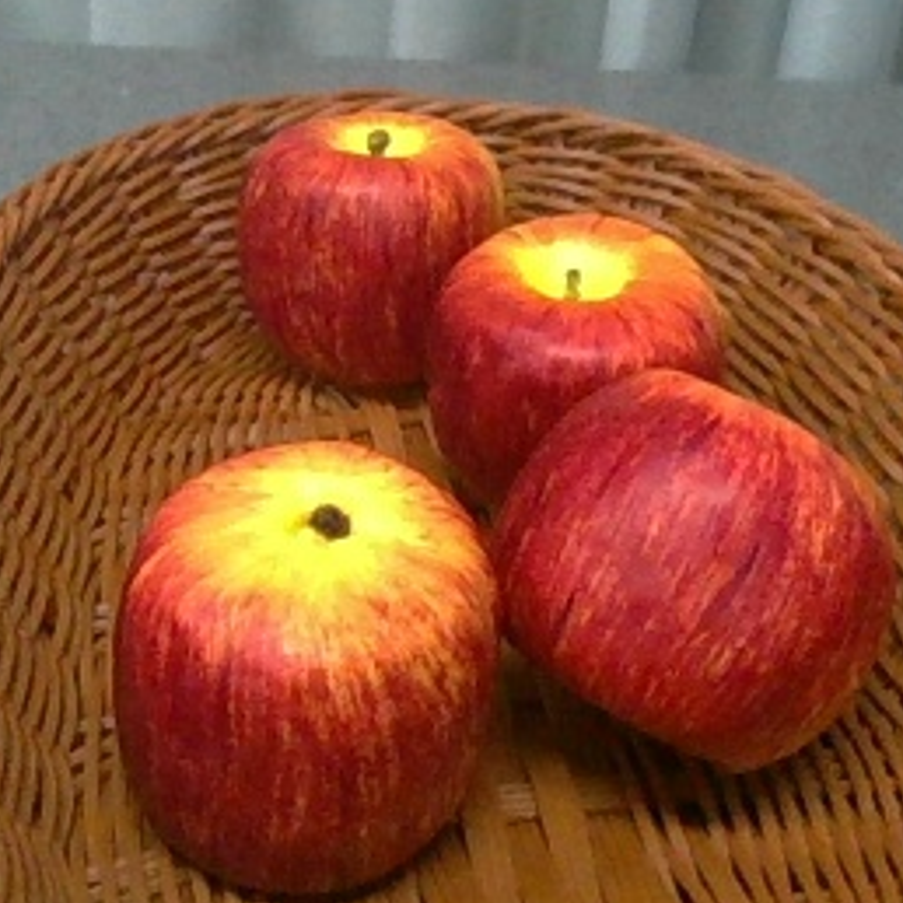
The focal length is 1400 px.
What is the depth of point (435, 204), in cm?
34.1
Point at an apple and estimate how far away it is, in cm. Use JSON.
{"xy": [309, 614], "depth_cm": 22.1}
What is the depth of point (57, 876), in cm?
23.7
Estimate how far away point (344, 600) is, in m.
0.22
